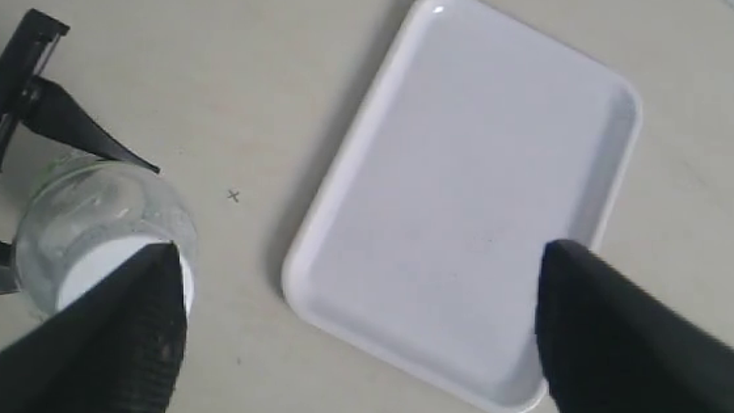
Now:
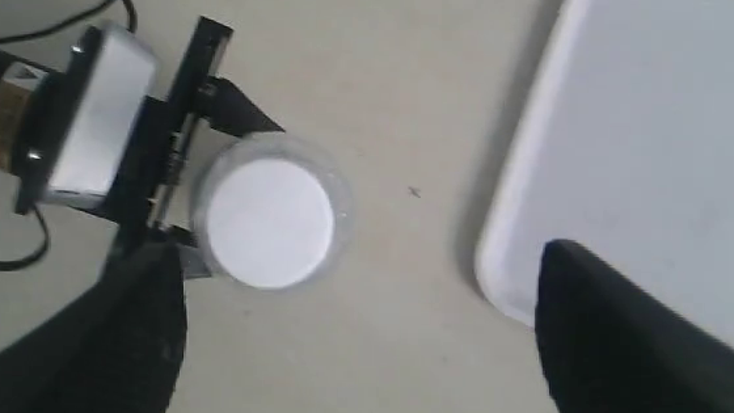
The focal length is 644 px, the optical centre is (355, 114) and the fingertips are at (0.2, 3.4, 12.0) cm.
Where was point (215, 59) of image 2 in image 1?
[43, 57]
